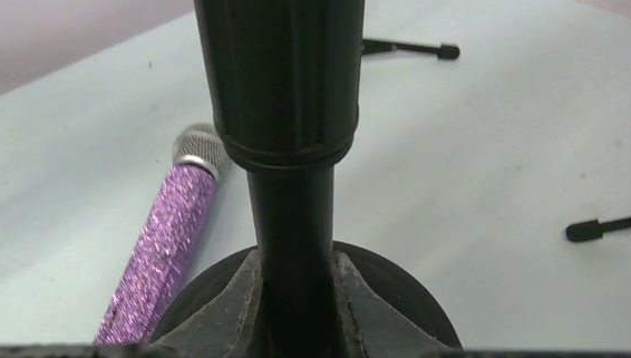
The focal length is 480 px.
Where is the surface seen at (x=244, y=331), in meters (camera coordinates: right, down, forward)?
(-0.013, 0.028, 0.087)

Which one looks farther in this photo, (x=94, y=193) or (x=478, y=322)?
(x=94, y=193)

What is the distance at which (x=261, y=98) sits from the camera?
77 mm

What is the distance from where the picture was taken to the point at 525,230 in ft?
1.150

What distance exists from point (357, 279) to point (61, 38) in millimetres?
658

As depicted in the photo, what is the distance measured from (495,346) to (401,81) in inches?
11.35

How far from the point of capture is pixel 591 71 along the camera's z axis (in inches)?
18.81

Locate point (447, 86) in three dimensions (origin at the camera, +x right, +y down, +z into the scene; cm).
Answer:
(13.0, -9.1, 48.4)

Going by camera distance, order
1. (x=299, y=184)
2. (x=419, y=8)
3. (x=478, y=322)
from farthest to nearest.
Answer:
(x=419, y=8) → (x=478, y=322) → (x=299, y=184)

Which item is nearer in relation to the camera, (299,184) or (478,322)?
(299,184)

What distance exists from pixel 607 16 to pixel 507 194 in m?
0.310

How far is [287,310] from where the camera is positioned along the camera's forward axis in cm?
11.1

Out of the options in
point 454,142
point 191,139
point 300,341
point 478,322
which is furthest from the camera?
point 454,142

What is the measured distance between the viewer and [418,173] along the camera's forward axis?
0.402m

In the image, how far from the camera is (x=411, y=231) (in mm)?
360

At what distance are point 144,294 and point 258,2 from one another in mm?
273

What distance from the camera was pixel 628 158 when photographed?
39.1 cm

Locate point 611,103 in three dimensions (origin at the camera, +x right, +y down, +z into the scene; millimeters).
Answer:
(266, -68, 441)

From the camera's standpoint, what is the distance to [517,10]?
57.6cm

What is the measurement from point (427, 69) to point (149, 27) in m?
0.418

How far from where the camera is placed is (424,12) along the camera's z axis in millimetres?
594

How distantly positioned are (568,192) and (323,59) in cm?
35.5

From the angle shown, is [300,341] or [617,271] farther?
[617,271]
